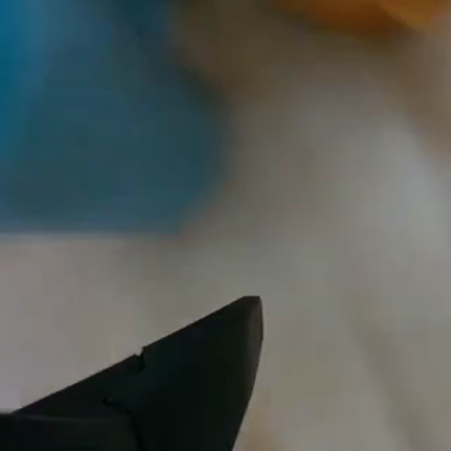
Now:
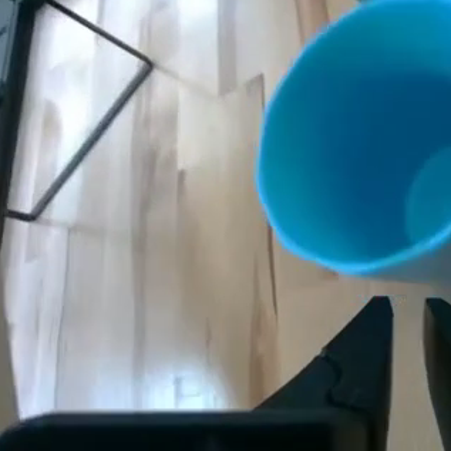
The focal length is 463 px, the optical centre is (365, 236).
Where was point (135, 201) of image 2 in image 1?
out of view
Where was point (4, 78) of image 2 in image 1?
out of view
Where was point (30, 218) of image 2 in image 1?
out of view
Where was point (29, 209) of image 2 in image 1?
out of view
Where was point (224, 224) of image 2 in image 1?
out of view
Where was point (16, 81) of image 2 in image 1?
out of view
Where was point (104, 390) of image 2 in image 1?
out of view
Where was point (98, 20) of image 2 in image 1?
out of view
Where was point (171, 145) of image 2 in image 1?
out of view
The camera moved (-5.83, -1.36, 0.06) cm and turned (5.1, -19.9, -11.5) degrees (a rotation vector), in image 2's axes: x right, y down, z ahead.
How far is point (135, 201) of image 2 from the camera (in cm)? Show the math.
Same point in image 1: out of view, so can't triangulate
Depth by eye ≈ 36.0 cm
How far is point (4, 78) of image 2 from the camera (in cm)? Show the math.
Same point in image 1: out of view, so can't triangulate
Depth by eye ≈ 52.9 cm
